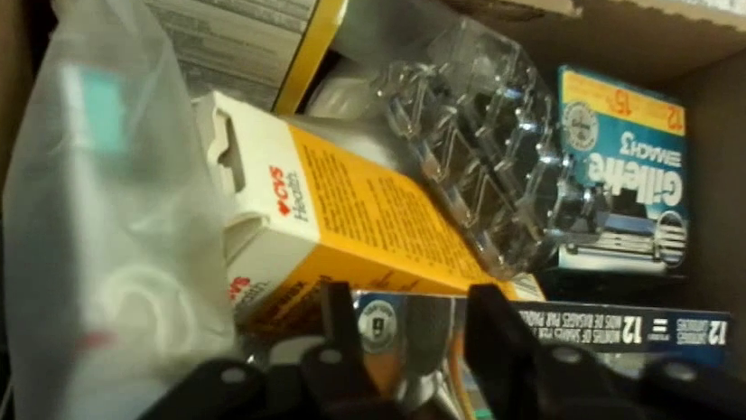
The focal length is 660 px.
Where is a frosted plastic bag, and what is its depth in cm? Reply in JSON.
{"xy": [116, 274], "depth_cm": 11.6}
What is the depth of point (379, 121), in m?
0.23
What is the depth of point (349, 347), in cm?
13.3
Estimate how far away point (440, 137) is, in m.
0.22
